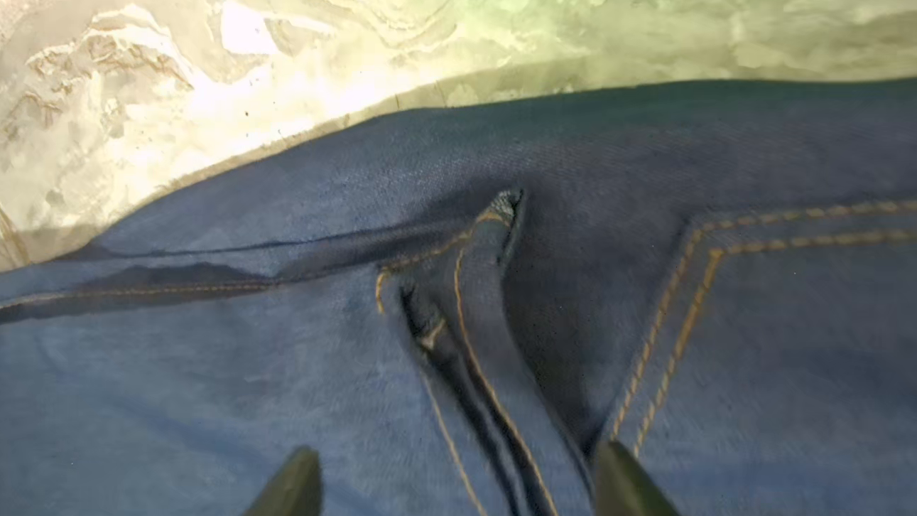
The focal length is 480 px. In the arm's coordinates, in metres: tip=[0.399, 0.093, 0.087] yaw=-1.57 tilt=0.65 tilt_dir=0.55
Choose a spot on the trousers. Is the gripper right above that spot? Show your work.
Trousers: pixel (836, 291)
Spot straight below the gripper: (510, 397)
Gap right in the picture ~ 0.078 m
Gap up in the picture ~ 0.031 m
Picture right, in the arm's axes = (cos(yaw), sin(yaw)) = (cos(-1.57), sin(-1.57)) = (0.001, -1.000)
Picture up, in the arm's axes = (-sin(yaw), cos(yaw)) = (1.000, 0.001)
Move = gap right * picture right + gap up * picture up = 0.078 * (0.001, -1.000) + 0.031 * (1.000, 0.001) = (0.031, -0.078) m
New position = tip + move = (0.399, 0.093) + (0.031, -0.078) = (0.430, 0.015) m
Length of the move = sqrt(0.031**2 + (-0.078)**2) = 0.084 m
Lined up (within 0.02 m)? 0.084 >= 0.02, so no
